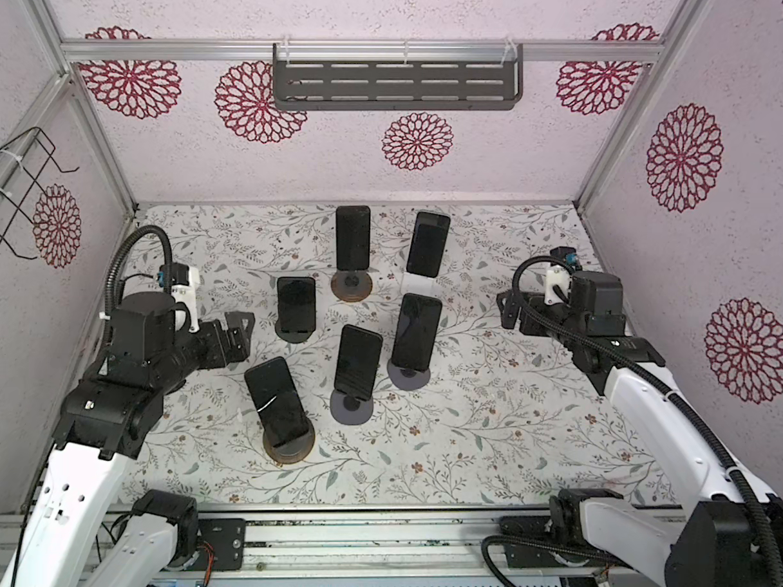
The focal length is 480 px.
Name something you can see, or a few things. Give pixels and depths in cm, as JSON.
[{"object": "back wooden base stand", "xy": [349, 286], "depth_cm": 107.4}, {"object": "grey round right stand", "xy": [405, 378], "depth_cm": 93.7}, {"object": "back left black phone", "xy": [353, 231], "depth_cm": 99.4}, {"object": "dark left phone stand", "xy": [292, 331], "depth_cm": 96.2}]
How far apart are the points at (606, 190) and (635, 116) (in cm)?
20.7
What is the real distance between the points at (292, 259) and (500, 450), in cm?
58.7
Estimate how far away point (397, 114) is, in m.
1.093
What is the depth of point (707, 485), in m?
0.433
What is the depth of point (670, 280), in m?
0.975
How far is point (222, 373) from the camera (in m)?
0.948
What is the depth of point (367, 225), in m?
0.983
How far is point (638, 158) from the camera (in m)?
1.078
